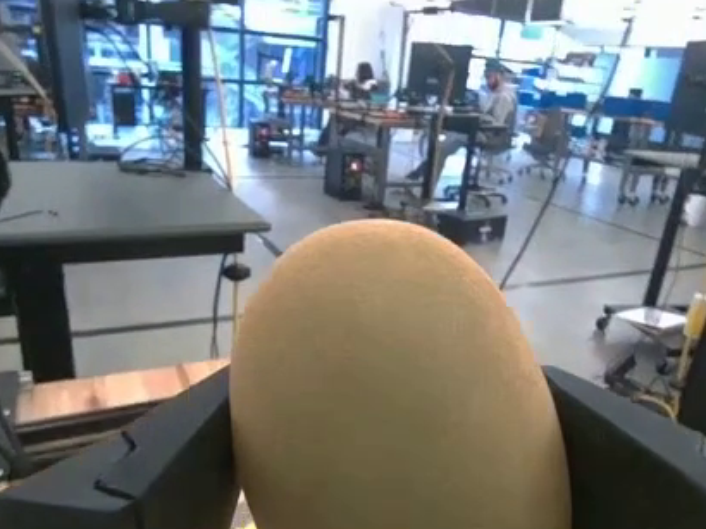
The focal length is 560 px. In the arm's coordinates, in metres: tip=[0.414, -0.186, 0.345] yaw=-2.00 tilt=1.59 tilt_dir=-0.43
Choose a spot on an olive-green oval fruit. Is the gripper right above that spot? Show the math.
Olive-green oval fruit: pixel (398, 390)
Where the gripper would land: (403, 384)
Gap right in the picture ≈ -0.005 m
Gap up in the picture ≈ -0.025 m
Picture right, in the arm's axes = (cos(yaw), sin(yaw)) = (cos(-2.00), sin(-2.00)) = (-0.416, -0.909)
Picture up, in the arm's axes = (-sin(yaw), cos(yaw)) = (0.909, -0.416)
Move = gap right * picture right + gap up * picture up = -0.005 * (-0.416, -0.909) + (-0.025) * (0.909, -0.416) = (-0.021, 0.015) m
Goal = tip + move = (0.414, -0.186) + (-0.021, 0.015) = (0.393, -0.171) m
Length of the move = sqrt((-0.021)^2 + 0.015^2) = 0.026 m
Lined up (within 0.02 m)? 0.026 >= 0.02, so no
